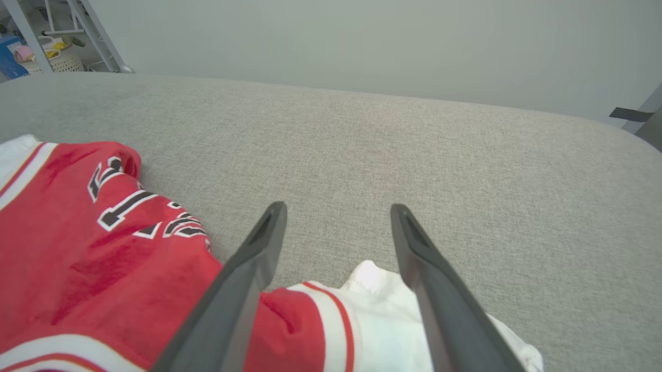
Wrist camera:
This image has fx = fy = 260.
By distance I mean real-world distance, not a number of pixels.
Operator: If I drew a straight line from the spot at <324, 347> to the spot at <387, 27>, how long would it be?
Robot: 0.495 m.
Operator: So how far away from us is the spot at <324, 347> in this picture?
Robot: 0.109 m.
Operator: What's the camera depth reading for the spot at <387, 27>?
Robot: 0.452 m.
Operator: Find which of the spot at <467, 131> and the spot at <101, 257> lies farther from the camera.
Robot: The spot at <467, 131>.
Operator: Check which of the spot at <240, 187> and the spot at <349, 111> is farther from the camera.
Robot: The spot at <349, 111>.
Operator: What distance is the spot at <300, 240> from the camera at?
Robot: 0.192 m.
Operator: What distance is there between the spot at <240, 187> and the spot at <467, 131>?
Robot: 0.244 m.
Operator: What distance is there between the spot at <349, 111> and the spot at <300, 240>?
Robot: 0.187 m.
